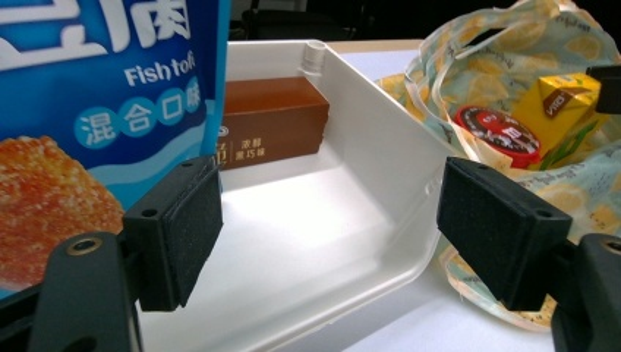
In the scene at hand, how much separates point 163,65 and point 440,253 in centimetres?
17.9

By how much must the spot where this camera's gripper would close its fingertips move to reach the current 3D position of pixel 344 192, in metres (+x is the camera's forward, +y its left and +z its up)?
(0.149, -0.019, -0.006)

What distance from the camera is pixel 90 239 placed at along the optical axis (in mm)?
68

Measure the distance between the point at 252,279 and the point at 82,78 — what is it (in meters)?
0.136

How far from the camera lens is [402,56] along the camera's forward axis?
526 mm

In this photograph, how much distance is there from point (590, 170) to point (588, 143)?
3.74 inches

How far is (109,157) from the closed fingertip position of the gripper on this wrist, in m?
0.095

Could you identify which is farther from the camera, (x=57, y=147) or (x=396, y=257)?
(x=396, y=257)

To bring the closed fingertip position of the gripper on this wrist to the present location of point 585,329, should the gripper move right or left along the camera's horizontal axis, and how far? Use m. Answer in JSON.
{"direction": "right", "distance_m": 0.045}

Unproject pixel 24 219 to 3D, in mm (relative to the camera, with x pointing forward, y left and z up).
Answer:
(120, 109, -16)

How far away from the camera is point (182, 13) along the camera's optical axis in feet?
0.437

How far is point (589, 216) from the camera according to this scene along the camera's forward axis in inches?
8.61

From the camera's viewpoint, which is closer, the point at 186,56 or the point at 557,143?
the point at 186,56

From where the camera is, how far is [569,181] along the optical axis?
0.642 ft

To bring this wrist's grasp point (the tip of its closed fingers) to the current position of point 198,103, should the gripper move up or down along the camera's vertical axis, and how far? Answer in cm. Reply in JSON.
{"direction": "up", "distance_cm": 4.4}

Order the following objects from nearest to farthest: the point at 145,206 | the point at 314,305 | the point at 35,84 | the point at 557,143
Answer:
1. the point at 145,206
2. the point at 35,84
3. the point at 314,305
4. the point at 557,143

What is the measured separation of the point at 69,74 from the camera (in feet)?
0.363

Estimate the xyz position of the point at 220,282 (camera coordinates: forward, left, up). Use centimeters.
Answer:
(19.0, 5.4, -6.3)

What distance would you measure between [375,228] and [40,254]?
19.5 cm

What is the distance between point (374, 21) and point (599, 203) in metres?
1.137

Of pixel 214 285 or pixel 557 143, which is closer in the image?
pixel 214 285

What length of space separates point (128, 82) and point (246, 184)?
135 millimetres

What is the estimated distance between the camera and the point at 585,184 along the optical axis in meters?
0.199

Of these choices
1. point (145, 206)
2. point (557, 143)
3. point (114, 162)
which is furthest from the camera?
point (557, 143)

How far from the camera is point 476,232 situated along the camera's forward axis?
0.289 feet

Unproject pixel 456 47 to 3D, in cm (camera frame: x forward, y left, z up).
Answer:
(27.3, -12.5, 11.1)

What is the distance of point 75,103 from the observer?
4.52 inches
